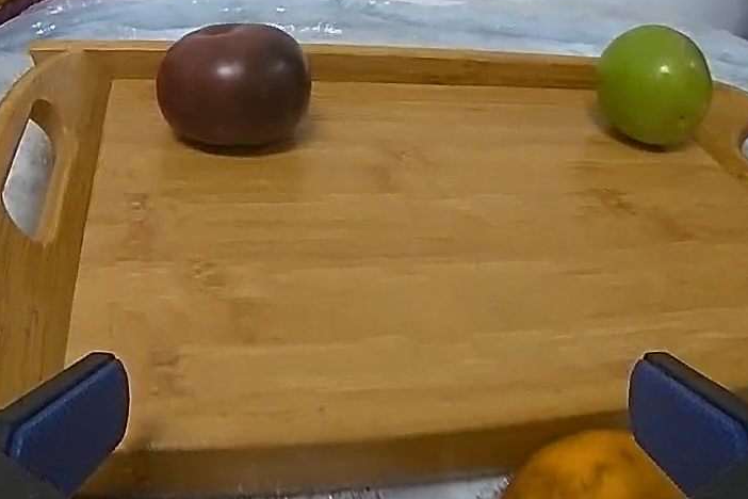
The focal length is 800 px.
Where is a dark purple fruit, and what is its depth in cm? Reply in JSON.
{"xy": [237, 82], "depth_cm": 31.2}
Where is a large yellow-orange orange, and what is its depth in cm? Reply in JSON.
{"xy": [586, 492], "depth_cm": 16.5}
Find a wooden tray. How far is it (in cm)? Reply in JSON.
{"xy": [438, 285], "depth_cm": 26.9}
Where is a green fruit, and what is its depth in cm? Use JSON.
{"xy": [651, 78], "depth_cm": 36.2}
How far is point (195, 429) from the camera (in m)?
0.177
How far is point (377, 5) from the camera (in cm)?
52.3
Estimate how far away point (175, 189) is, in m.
0.299
